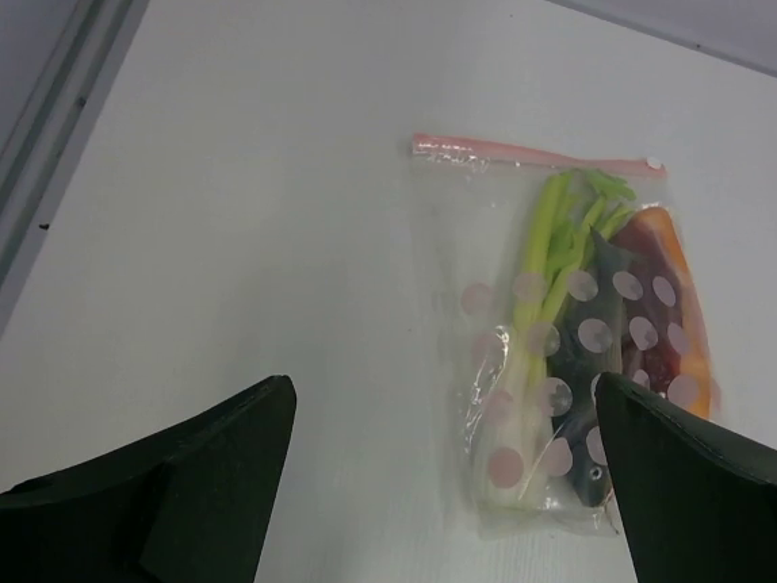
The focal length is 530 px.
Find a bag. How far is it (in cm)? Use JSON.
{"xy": [555, 268], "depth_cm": 42.9}
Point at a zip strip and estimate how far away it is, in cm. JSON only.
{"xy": [450, 149], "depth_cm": 47.4}
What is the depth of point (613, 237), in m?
0.45
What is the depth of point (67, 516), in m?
0.06
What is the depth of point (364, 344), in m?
0.40
